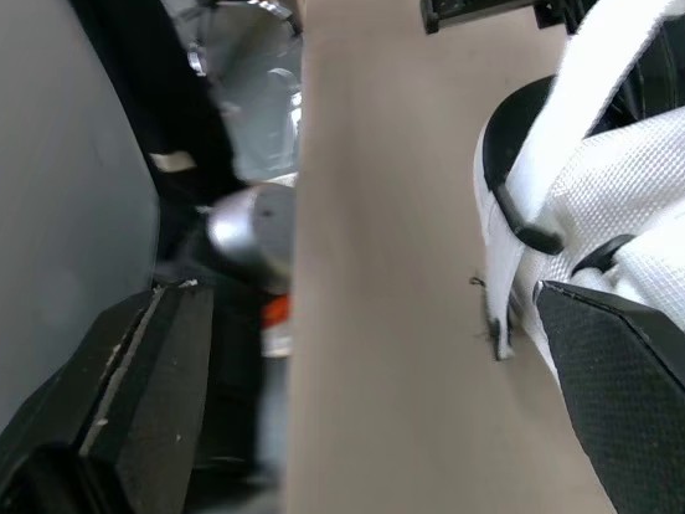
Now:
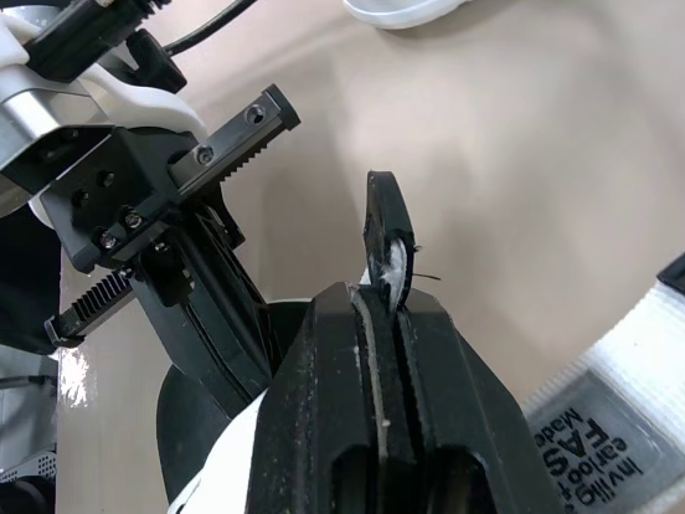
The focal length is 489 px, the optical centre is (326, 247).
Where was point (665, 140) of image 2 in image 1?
out of view
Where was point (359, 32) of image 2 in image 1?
out of view
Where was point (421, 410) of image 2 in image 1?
on the gripper
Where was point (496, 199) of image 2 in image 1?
out of view
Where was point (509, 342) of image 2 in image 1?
out of view
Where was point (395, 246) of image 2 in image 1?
moved
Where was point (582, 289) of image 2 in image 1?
out of view
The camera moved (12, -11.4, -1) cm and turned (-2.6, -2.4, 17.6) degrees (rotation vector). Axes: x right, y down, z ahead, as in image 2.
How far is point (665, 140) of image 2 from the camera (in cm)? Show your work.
Same point in image 1: out of view, so can't triangulate
Estimated depth: about 12.6 cm
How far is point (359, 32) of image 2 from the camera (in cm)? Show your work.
Same point in image 1: out of view, so can't triangulate
Estimated depth: about 19.4 cm
